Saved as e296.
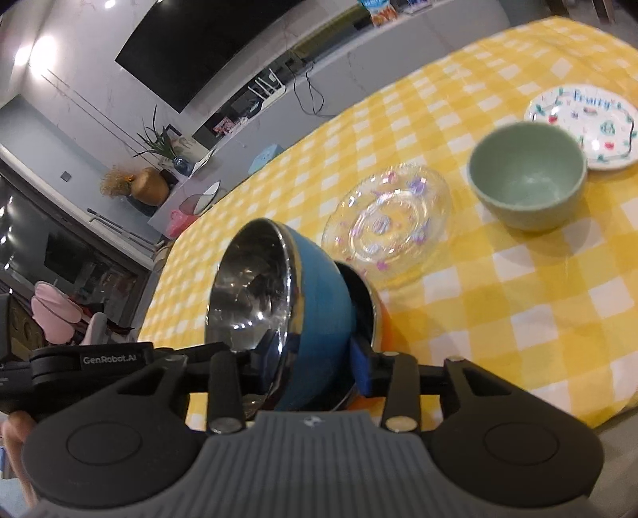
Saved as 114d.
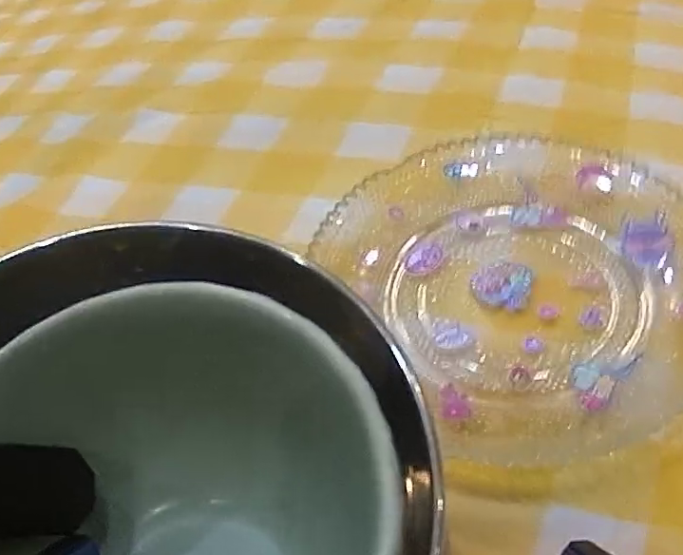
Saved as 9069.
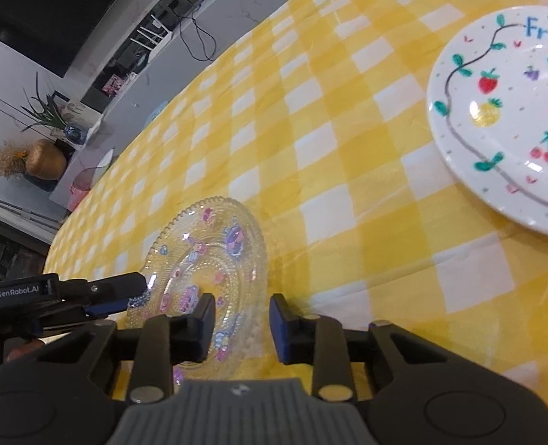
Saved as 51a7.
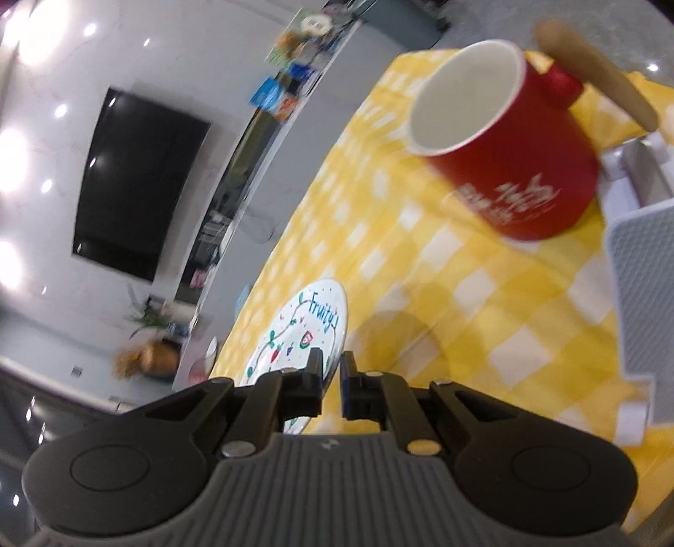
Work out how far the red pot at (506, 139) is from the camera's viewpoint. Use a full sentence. Relative to the camera, the red pot at (506, 139) sits at a depth of 11.2 cm.
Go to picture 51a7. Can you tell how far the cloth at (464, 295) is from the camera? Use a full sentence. The depth of the cloth at (464, 295) is 20.4 cm.
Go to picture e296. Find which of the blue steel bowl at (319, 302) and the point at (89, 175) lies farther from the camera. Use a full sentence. Comparing how far the blue steel bowl at (319, 302) and the point at (89, 175) are from the camera, the farther is the point at (89, 175).
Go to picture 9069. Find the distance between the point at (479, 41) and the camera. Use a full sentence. The distance from the camera to the point at (479, 41) is 13.4 cm.
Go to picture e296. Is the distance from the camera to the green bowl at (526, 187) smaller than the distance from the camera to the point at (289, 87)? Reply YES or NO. YES
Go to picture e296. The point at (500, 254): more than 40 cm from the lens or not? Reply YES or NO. NO
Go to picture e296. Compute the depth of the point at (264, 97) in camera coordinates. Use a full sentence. The depth of the point at (264, 97) is 167.9 cm.
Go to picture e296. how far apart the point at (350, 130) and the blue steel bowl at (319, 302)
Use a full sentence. Measured point to point, the point at (350, 130) and the blue steel bowl at (319, 302) are 42.2 cm apart.
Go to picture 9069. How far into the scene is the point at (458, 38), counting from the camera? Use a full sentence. The depth of the point at (458, 38) is 14.2 cm.
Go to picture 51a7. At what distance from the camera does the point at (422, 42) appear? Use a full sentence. The distance between the lens and the point at (422, 42) is 111.7 cm.
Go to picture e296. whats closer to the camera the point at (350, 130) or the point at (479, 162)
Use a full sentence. For the point at (350, 130) versus the point at (479, 162), closer to the camera is the point at (479, 162).
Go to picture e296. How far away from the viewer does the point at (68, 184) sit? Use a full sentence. The distance between the lens and the point at (68, 184) is 193.7 cm.
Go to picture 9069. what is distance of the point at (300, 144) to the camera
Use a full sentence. Measured from the camera, the point at (300, 144) is 21.3 cm away.
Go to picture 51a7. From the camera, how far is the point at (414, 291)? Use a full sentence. The point at (414, 291) sits 25.1 cm from the camera.
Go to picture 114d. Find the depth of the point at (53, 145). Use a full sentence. The camera is separated from the point at (53, 145) by 37.3 cm.
